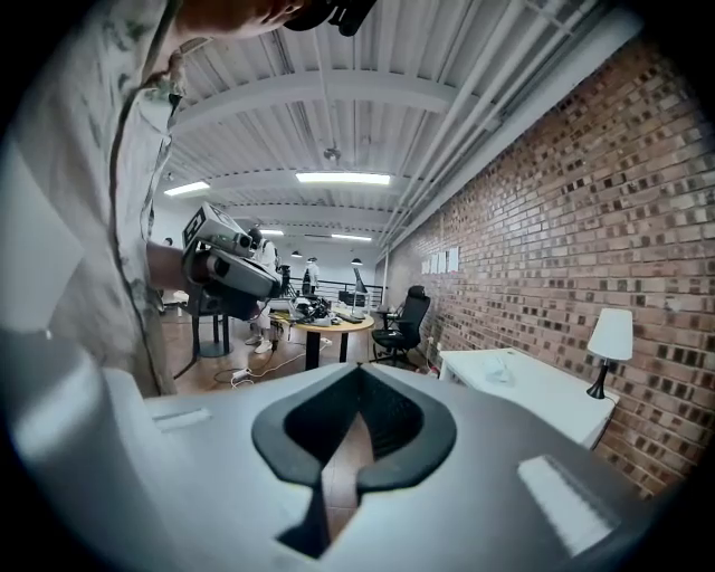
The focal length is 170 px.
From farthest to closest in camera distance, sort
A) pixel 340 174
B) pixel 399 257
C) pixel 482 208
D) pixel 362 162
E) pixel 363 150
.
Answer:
pixel 399 257 → pixel 362 162 → pixel 363 150 → pixel 340 174 → pixel 482 208

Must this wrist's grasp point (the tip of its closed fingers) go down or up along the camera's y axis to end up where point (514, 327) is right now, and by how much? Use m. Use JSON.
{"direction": "down", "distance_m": 0.269}

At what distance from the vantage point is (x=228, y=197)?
348.7 cm

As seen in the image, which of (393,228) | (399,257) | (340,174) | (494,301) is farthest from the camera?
(399,257)

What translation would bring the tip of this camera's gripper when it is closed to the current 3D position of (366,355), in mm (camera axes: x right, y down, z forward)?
(112, 1057, 2305)

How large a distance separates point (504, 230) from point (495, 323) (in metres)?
0.744

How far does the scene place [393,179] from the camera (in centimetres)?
255.8

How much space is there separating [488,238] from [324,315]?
1581mm

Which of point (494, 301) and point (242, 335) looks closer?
point (494, 301)

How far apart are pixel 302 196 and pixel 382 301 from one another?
387.6cm

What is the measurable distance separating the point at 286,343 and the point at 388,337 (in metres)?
1.611

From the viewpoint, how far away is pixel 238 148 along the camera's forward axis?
1.838 metres

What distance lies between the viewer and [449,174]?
1.936 m

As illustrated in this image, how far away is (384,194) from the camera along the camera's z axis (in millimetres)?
3279

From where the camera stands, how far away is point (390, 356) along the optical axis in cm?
211.2

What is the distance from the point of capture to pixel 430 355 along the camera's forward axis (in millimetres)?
2171

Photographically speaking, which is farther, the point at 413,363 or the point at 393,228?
the point at 393,228

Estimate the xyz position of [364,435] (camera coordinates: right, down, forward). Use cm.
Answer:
(3.6, 117.1, 102.7)

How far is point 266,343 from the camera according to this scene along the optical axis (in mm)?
2161

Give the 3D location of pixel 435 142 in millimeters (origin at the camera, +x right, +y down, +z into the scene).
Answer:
(730, -1358, 1282)

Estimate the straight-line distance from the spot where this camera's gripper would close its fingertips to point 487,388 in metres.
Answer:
0.764

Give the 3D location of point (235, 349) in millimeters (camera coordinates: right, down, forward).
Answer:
(-1727, 930, 1934)

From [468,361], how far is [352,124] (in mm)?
2525

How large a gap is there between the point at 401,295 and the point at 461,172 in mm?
2949

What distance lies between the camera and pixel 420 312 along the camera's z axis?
2.038 meters

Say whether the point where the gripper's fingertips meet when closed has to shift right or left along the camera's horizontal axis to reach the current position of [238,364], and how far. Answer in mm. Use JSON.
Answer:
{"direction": "left", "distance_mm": 1413}

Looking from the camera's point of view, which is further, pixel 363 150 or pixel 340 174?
pixel 363 150
